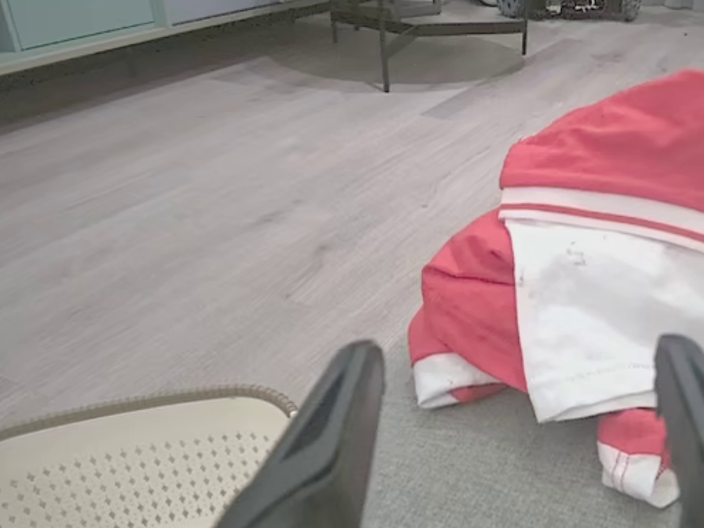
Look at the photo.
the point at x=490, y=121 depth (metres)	1.83
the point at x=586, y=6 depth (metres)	3.10
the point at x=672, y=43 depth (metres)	2.68
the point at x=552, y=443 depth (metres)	0.28
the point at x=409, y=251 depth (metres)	1.23
